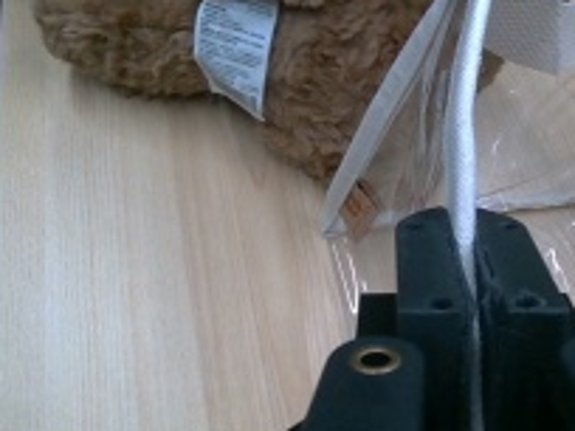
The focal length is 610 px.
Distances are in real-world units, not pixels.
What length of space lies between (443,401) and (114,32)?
0.303m

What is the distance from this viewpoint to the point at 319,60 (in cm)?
29.2

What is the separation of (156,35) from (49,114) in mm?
72

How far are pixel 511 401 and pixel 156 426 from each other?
21.7 centimetres

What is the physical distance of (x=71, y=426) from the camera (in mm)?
268

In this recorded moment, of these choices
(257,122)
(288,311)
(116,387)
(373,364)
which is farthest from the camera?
(257,122)

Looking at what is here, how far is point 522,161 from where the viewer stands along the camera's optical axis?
363 millimetres

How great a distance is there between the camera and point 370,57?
0.282m

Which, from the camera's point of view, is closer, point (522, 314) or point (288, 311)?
point (522, 314)

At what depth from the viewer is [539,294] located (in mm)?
78

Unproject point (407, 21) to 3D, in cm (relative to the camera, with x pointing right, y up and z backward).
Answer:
(5.4, 8.7, -26.9)

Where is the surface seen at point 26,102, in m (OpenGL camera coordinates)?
(-0.134, 0.059, -0.355)

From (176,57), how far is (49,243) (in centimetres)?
11.2

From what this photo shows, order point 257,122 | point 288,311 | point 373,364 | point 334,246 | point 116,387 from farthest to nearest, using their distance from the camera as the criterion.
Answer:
point 257,122 → point 334,246 → point 288,311 → point 116,387 → point 373,364

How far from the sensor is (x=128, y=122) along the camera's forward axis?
353 millimetres

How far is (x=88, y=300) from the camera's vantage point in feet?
0.975

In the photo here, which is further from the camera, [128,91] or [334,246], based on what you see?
[128,91]

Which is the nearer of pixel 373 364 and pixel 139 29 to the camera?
pixel 373 364

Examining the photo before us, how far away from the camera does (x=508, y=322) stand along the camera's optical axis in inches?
2.97

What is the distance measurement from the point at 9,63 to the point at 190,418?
222mm

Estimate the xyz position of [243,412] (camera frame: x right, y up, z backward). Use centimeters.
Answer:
(-1.7, -8.5, -27.3)

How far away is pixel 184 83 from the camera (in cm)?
34.7

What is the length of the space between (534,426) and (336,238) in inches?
9.69
